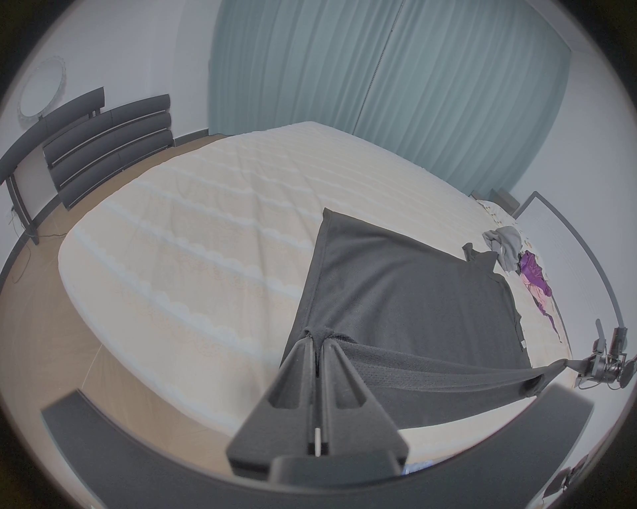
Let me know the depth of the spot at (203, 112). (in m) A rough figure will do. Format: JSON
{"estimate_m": 1.33}
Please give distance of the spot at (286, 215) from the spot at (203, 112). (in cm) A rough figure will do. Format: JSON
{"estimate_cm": 219}
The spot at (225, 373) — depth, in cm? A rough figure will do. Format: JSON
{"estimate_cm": 13}
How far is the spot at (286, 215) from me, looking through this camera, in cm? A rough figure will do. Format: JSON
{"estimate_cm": 29}
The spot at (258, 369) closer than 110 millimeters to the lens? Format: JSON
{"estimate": false}
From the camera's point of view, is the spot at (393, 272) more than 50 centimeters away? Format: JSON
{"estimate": false}
